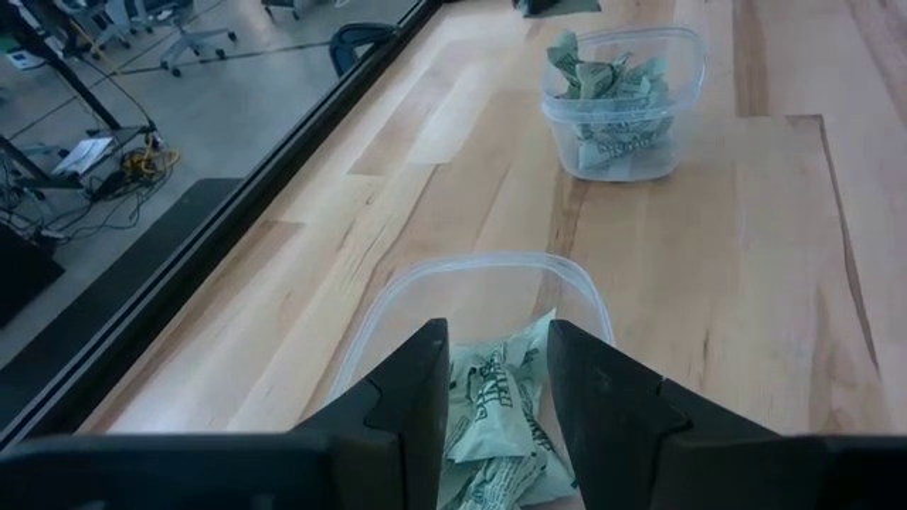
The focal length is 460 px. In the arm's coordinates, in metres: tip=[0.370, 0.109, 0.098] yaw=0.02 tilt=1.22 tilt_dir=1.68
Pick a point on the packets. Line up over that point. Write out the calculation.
Packets: pixel (488, 417)
Going straight down, the gripper lands at: (536, 459)
Offset right in the image ≈ -0.013 m
Offset up in the image ≈ 0.010 m
Image right, in the arm's axes = (cos(yaw), sin(yaw)) = (cos(0.02), sin(0.02)) = (1.000, 0.020)
Image up, in the arm's axes = (-sin(yaw), cos(yaw)) = (-0.020, 1.000)
Move = offset right × image right + offset up × image up = -0.013 × (1.000, 0.020) + 0.010 × (-0.020, 1.000) = (-0.013, 0.010) m
New position = tip + move = (0.370, 0.109) + (-0.013, 0.010) = (0.357, 0.119) m
Distance to move = √((-0.013)² + 0.010²) = 0.016 m
Lined up before moving (within 0.02 m)? 0.016 < 0.02, so yes
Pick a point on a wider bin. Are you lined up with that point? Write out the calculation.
Wider bin: pixel (482, 306)
Going straight down, the gripper lands at: (536, 459)
Offset right in the image ≈ -0.018 m
Offset up in the image ≈ 0.091 m
Image right, in the arm's axes = (cos(yaw), sin(yaw)) = (cos(0.02), sin(0.02)) = (1.000, 0.020)
Image up, in the arm's axes = (-sin(yaw), cos(yaw)) = (-0.020, 1.000)
Move = offset right × image right + offset up × image up = -0.018 × (1.000, 0.020) + 0.091 × (-0.020, 1.000) = (-0.020, 0.091) m
New position = tip + move = (0.370, 0.109) + (-0.020, 0.091) = (0.350, 0.200) m
Distance to move = √((-0.020)² + 0.091²) = 0.093 m
Lined up (within 0.02 m)? 0.093 ≥ 0.02, so no
